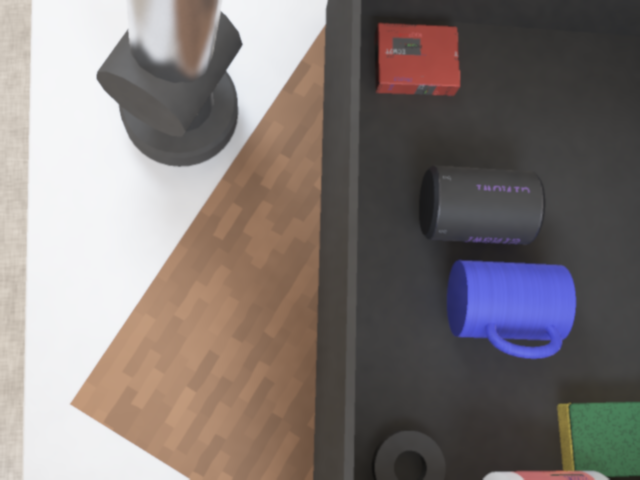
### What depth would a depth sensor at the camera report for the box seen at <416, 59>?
The camera is 80 cm from the box seen at <416, 59>.

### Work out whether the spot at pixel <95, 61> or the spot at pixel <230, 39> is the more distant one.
That would be the spot at pixel <95, 61>.

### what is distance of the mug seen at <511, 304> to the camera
Maybe 70 cm.

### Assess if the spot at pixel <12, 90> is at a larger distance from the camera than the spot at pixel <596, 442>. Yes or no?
Yes

